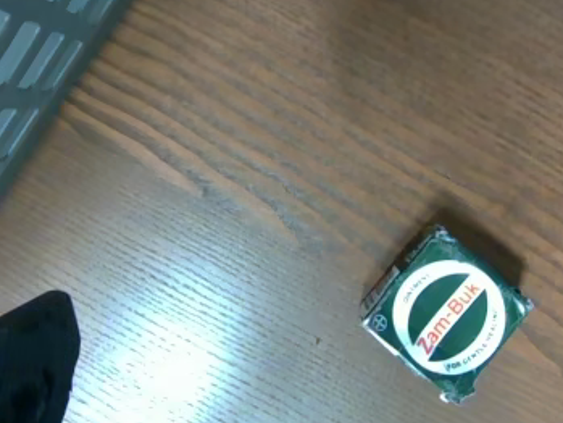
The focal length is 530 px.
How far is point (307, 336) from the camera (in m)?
0.288
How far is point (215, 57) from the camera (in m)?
0.291
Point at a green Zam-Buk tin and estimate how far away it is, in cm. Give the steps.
Position in the image: (442, 307)
Opposite edges: (390, 267), (493, 356)
Span in pixels = √((493 - 390)² + (356 - 267)²) = 136 px
True span ≈ 6.5 cm
Distance = focal length × true span / span in pixels = 530 × 6.5 / 136 = 25.3 cm
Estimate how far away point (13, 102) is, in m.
0.221
